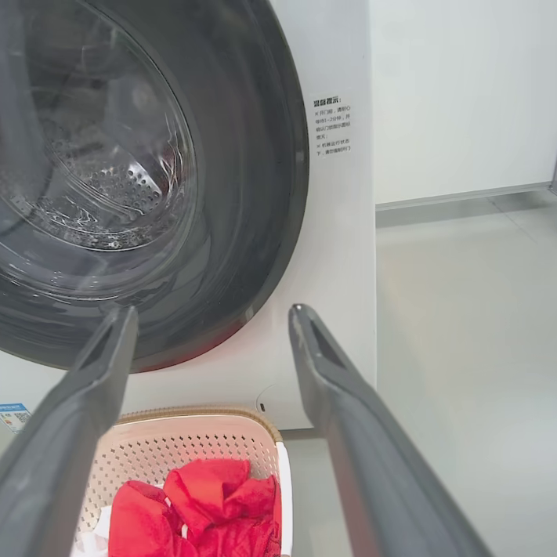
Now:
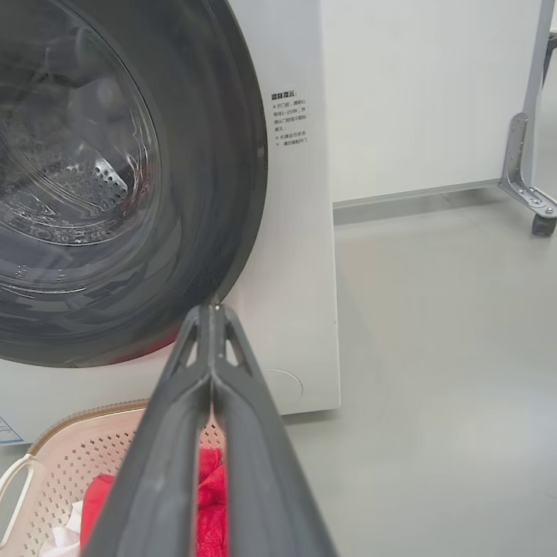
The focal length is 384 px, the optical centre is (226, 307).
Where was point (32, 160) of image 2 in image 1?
[68, 164]
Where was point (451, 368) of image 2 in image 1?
[496, 384]
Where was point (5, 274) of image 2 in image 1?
[40, 279]
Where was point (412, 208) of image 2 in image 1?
[454, 212]
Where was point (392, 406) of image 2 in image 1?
[431, 422]
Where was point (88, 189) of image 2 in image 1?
[121, 192]
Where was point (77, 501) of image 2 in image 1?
[105, 506]
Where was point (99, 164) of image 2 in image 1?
[132, 167]
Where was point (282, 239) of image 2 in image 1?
[320, 248]
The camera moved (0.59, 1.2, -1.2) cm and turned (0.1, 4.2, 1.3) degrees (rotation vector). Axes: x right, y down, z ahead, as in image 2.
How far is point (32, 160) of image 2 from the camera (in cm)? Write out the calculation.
Match in image 1: (68, 164)
Lens distortion: small
Without the rotation = (68, 164) rotated by (-0.1, -4.2, -1.3) degrees = (31, 164)
Shift in y = 164 - 160 = 4 px, too small to triangulate
Depth by eye ~ 42.3 cm
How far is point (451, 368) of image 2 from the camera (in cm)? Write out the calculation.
Match in image 1: (496, 384)
Lens distortion: small
Without the rotation = (496, 384) rotated by (-0.1, -4.2, -1.3) degrees = (458, 376)
Shift in y = 376 - 368 = 8 px, too small to triangulate
Depth by eye ~ 63.3 cm
